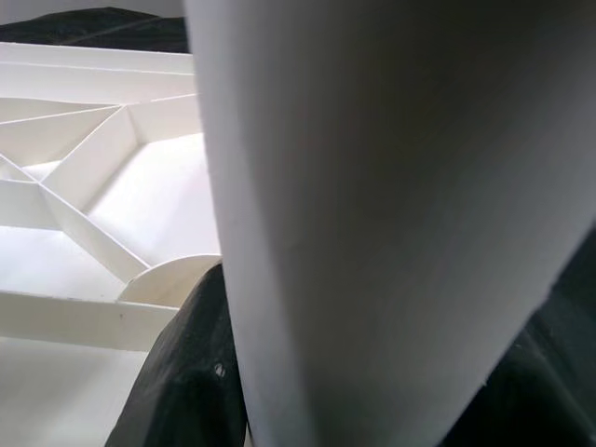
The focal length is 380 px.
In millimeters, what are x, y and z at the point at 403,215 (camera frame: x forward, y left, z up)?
(50, -14, 1)

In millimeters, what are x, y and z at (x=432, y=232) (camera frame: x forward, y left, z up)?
(51, -18, -2)

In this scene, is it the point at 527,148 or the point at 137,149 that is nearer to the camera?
the point at 527,148

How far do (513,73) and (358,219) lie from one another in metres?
0.024

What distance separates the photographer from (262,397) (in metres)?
0.061

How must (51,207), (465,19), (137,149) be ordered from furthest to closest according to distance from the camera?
(137,149)
(51,207)
(465,19)

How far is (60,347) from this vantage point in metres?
0.152

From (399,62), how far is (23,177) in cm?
24.4

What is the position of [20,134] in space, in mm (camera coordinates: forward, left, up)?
(253, 187, 58)

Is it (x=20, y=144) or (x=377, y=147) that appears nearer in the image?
(x=377, y=147)

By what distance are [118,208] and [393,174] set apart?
22.7 centimetres

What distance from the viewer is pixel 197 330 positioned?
0.061 metres

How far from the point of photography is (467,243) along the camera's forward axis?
5.2 cm

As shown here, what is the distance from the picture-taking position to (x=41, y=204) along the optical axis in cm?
21.5

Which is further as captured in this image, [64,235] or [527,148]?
[64,235]

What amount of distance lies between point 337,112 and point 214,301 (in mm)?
39

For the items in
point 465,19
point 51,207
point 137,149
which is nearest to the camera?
point 465,19

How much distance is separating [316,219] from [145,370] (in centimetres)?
3.7

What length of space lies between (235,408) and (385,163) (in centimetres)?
4.5

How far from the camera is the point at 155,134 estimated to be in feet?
0.957

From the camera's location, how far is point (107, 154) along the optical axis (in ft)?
0.859

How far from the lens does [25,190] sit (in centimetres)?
21.0

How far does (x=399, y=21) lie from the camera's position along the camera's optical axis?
3.9cm
